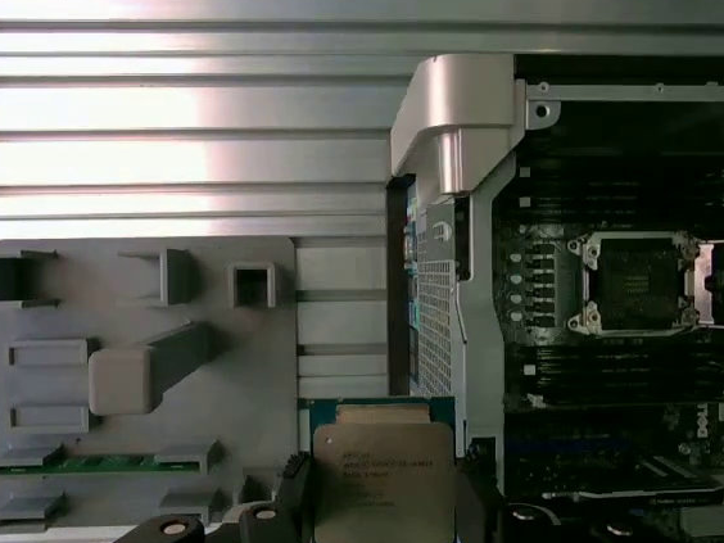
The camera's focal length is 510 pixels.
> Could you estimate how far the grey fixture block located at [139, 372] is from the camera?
8.9 inches
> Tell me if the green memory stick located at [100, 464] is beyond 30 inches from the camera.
no
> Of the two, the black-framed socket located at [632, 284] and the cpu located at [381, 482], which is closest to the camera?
the cpu
